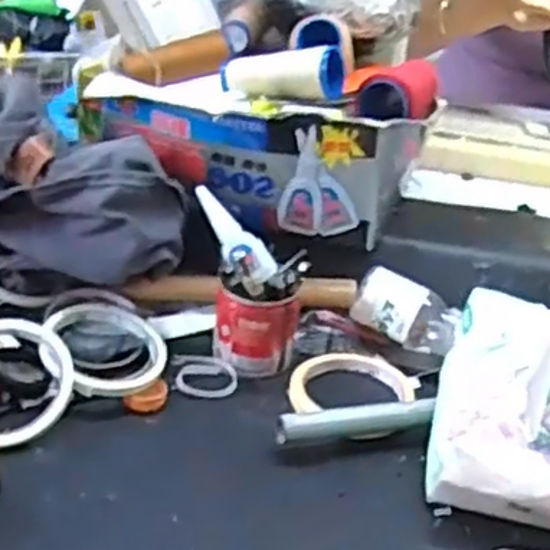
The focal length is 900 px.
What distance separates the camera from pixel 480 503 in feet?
1.903

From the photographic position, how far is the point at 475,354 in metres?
0.610

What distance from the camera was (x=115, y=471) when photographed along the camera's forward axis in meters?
0.603

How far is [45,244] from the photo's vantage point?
2.310 ft

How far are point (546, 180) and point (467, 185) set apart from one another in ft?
0.269

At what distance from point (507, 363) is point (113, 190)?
307mm

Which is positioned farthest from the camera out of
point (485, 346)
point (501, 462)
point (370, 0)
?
point (370, 0)

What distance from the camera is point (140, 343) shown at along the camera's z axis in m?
0.708

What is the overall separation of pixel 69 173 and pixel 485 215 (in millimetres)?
412

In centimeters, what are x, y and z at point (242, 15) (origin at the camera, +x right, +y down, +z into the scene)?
(-3.2, -26.0, 89.7)

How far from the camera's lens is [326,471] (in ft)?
2.015

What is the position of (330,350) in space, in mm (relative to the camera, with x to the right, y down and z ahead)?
(46, 62, 740)

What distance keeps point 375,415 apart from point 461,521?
0.320 ft

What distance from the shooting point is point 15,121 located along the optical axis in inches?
26.66

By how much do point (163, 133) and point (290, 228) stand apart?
0.428 ft

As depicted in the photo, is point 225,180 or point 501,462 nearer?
point 501,462

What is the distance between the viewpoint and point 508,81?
1.389 m

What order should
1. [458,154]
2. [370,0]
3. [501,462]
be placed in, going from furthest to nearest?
[458,154] → [370,0] → [501,462]

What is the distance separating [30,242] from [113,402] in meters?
0.144

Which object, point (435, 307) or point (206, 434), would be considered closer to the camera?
point (206, 434)

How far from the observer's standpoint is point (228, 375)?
699 mm

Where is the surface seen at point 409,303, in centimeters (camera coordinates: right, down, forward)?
(10.8, 2.3, 71.5)

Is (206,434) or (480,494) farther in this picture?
(206,434)
